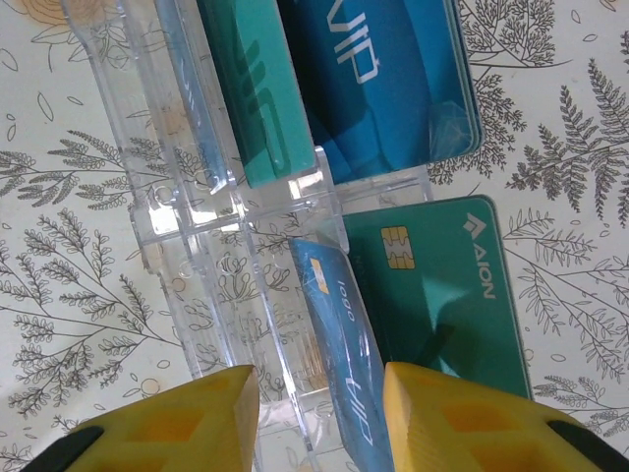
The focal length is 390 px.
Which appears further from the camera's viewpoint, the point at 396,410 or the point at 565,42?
the point at 565,42

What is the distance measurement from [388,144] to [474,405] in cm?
5.7

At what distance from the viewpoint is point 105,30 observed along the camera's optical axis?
17.1cm

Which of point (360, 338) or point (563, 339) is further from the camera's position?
point (563, 339)

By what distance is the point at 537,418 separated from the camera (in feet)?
0.209

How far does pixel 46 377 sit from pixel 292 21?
0.200m

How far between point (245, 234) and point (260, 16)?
4.28 inches

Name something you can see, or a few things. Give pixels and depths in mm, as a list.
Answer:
- rack (211, 256): 184 mm

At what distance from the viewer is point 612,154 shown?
18.9cm

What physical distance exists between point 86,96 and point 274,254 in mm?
112

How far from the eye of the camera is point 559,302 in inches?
7.73

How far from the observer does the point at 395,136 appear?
86 millimetres

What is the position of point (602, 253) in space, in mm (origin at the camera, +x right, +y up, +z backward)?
(146, -9, -194)

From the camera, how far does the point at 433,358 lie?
97 millimetres

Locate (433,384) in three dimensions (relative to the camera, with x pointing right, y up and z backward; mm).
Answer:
(23, -30, -77)

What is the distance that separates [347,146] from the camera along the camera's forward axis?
98mm

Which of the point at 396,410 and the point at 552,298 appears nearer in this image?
the point at 396,410

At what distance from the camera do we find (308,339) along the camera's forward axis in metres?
0.191
